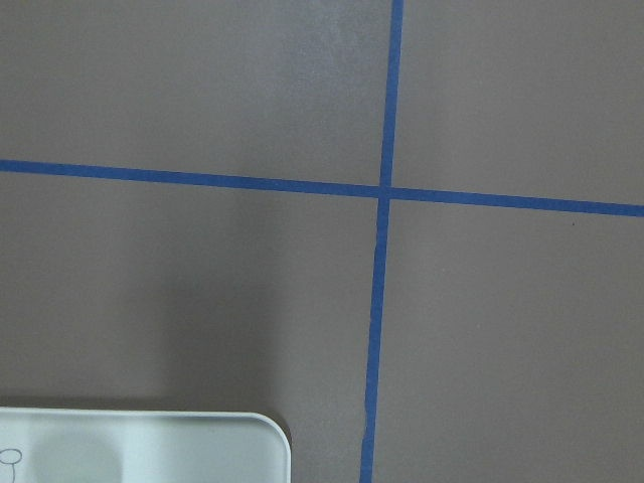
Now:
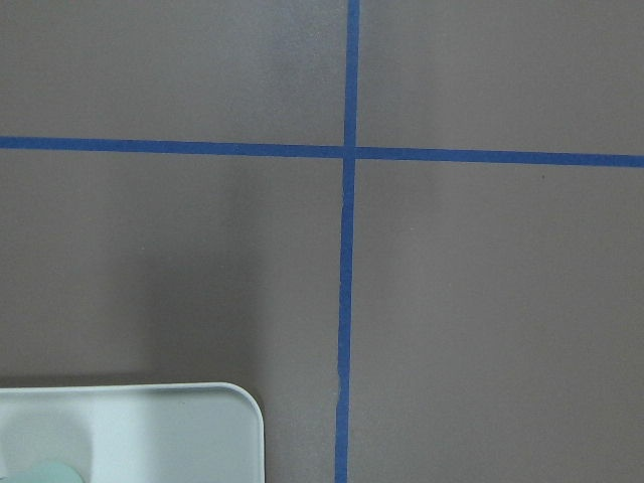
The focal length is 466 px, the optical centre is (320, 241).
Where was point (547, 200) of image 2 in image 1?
[576, 248]
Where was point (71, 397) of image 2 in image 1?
[104, 421]
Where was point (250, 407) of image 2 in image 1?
[278, 438]
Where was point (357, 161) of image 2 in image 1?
[392, 201]
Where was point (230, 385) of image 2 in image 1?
[260, 416]
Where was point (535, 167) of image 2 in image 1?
[565, 214]
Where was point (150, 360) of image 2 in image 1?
[182, 387]
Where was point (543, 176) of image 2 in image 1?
[573, 224]
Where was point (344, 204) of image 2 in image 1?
[377, 243]
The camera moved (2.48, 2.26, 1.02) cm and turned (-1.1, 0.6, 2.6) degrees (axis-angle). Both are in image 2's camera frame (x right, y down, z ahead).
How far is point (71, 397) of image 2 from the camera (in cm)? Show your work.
Same point in image 1: (104, 421)
Lens distortion: small
With the camera's turn undone = (104, 421) rotated by (1.1, -0.6, -2.6) degrees = (108, 421)
Shift in x = 108 - 71 = 37 px
Pixels from centre = 108 - 320 = -212 px
Depth = (focal length * move right - pixels from centre * move ahead) / shift = (466 * 2.48 - (-212) * 1.02) / 37 = (1155.68 - (-216.24)) / 37 = 1371.92 / 37 = 37.1 cm
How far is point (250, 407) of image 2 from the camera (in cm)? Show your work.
Same point in image 1: (278, 438)
Lens distortion: small
With the camera's turn undone = (278, 438) rotated by (1.1, -0.6, -2.6) degrees = (282, 430)
Shift in x = 282 - 250 = 32 px
Pixels from centre = 282 - 320 = -38 px
Depth = (focal length * move right - pixels from centre * move ahead) / shift = (466 * 2.48 - (-38) * 1.02) / 32 = (1155.68 - (-38.76)) / 32 = 1194.44 / 32 = 37.3 cm
